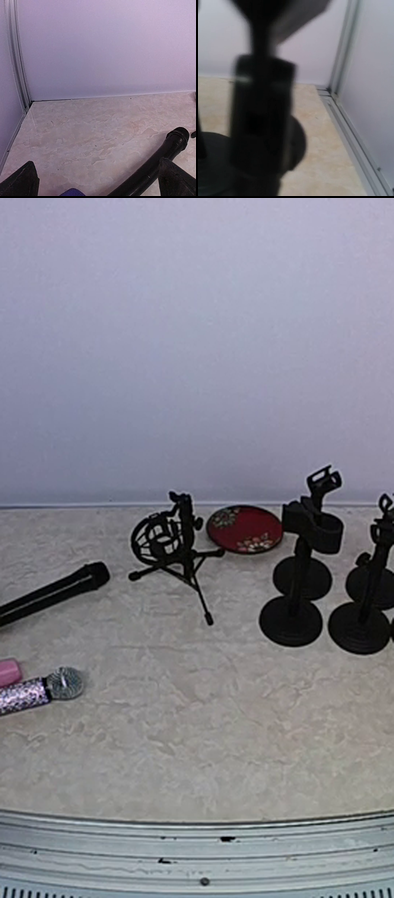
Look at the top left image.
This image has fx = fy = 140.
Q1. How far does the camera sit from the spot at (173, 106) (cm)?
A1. I'd estimate 42.5 centimetres.

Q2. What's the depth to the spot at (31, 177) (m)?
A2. Around 0.084 metres.

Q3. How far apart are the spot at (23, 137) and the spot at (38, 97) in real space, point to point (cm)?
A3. About 20.7 centimetres.

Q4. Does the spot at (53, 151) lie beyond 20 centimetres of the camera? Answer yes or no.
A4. Yes

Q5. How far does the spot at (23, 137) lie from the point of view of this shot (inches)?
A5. Somewhere near 12.4 inches.

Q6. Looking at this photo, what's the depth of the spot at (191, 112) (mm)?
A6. Roughly 391 millimetres from the viewpoint.

